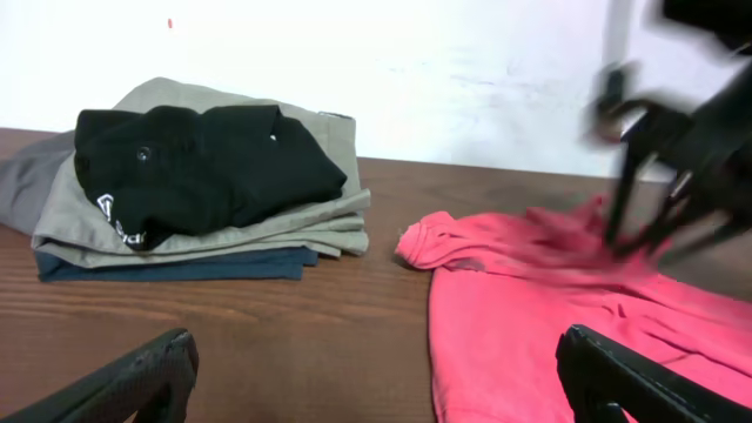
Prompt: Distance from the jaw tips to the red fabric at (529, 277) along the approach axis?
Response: Roughly 0.255 m ahead of the tips.

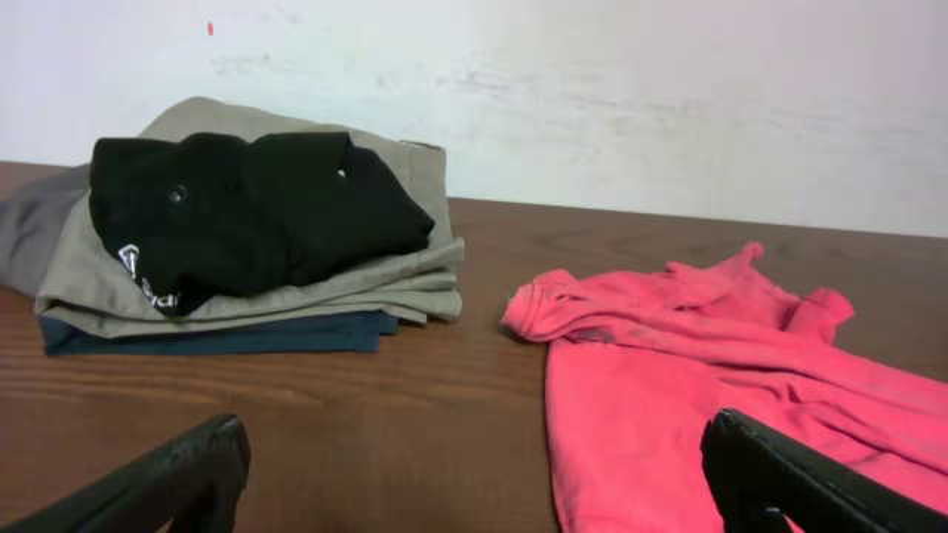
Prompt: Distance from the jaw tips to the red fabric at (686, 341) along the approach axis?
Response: Roughly 0.255 m ahead of the tips.

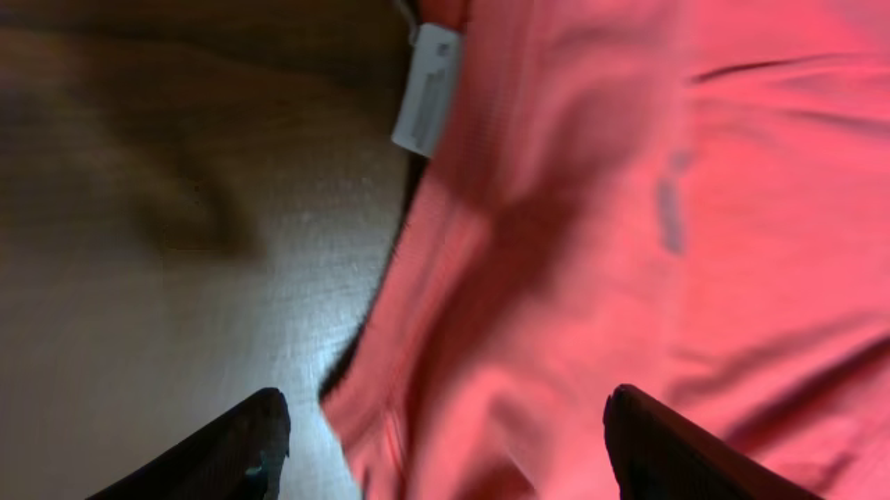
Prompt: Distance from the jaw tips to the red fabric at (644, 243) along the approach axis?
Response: Roughly 0.077 m ahead of the tips.

